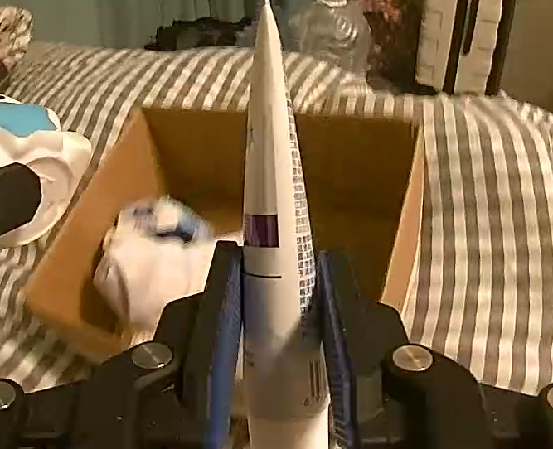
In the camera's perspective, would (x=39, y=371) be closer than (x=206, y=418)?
No

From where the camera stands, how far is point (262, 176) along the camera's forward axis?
111 millimetres

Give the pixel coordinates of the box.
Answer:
(397,201)

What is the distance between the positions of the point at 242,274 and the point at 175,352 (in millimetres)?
33

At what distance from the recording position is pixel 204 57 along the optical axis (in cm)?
54.1

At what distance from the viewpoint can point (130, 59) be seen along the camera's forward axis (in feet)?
2.195

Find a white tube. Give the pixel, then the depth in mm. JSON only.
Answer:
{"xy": [273, 234], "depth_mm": 110}

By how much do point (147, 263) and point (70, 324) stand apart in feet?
0.212

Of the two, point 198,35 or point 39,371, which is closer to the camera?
point 39,371

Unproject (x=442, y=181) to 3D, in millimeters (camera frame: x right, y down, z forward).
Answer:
(130, -31, 387)

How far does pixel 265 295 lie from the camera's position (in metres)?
0.111

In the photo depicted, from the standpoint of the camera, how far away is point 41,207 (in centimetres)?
15.1

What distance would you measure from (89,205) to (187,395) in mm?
295

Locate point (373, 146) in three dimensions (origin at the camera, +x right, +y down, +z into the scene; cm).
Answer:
(6.6, -5.3, 34.3)

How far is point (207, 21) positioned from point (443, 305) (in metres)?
2.148

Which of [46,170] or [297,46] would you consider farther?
[297,46]

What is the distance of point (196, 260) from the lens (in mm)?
348

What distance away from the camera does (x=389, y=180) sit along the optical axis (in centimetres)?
36.5

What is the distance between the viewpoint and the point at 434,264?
1.202 feet
